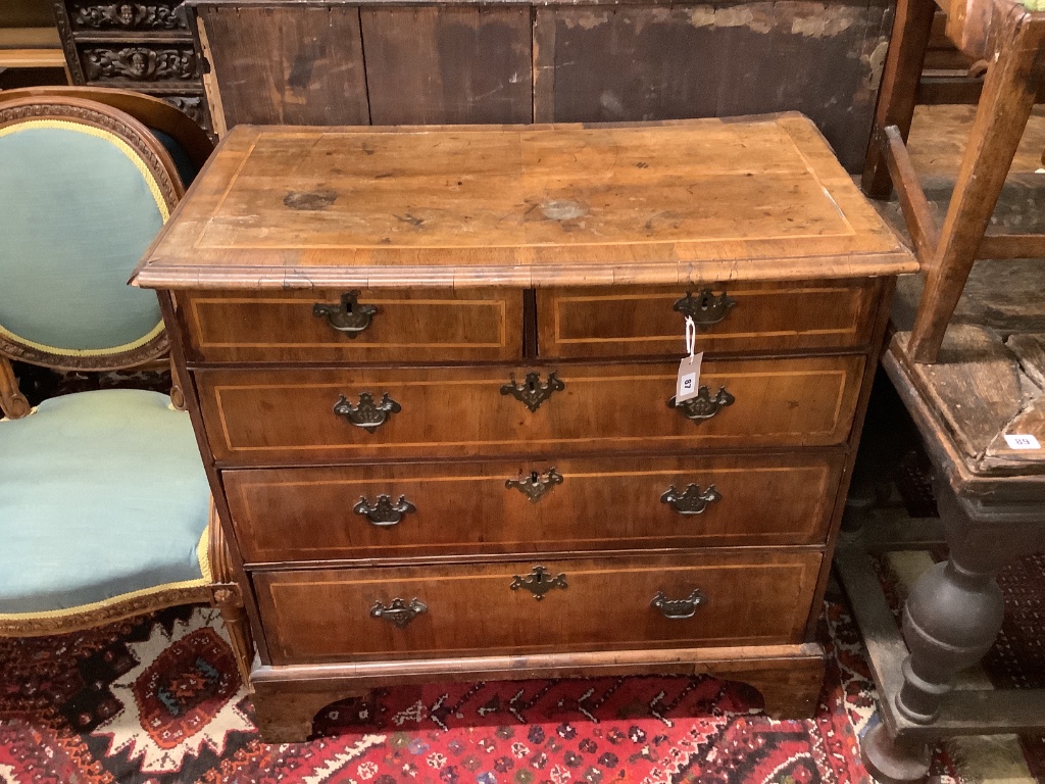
Query: Along the viewing direction, how far away is the walnut chest of drawers, in metres? Round it.
Result: 1.7
Query: In terms of distance to the camera, which is greater: the wooden chair leg @ (237, 630) or the white auction tag @ (689, 365)?
Result: wooden chair leg
Query: Which lies at a shorter distance from the camera: the surface at (25, 225) or the surface at (815, 352)?
Result: surface at (815, 352)
Query: Find the depth of the surface at (246, 415). Answer in metres. Round it.
Result: 1.7
